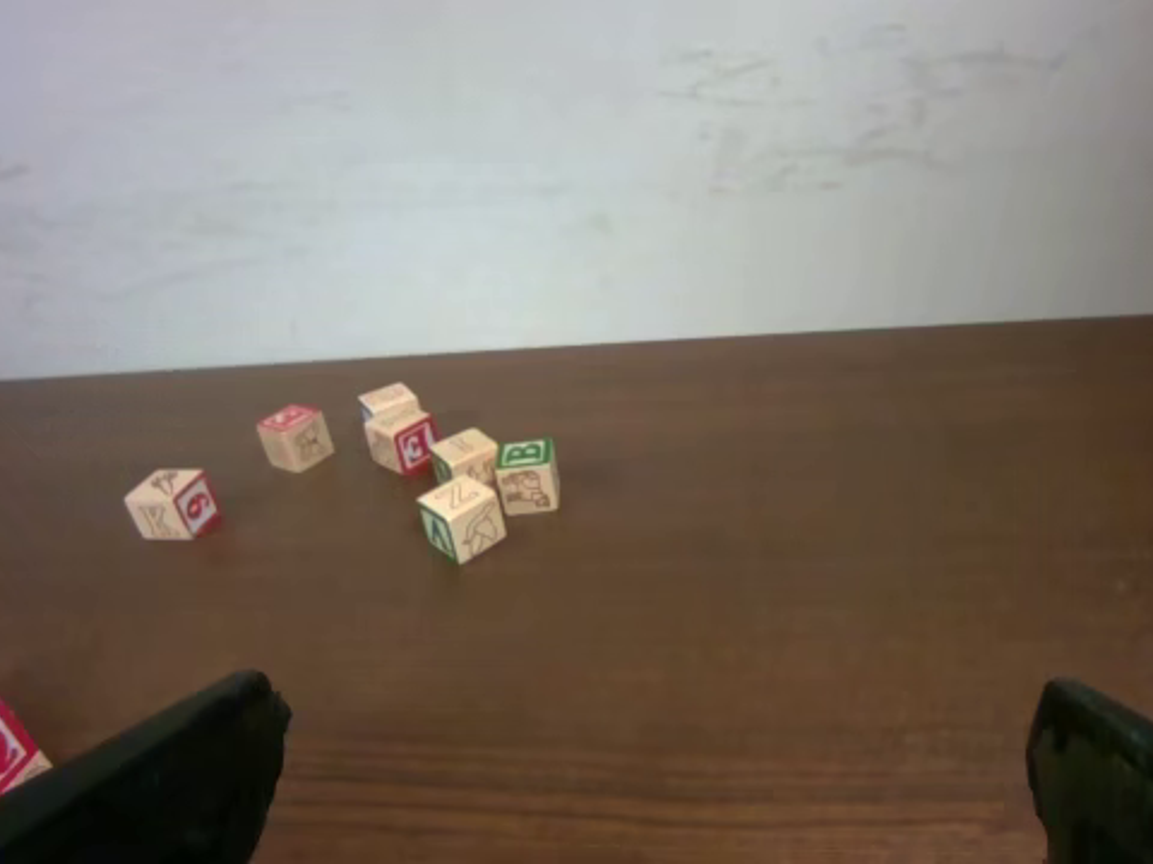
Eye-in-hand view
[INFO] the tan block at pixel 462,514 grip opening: 4.1 cm
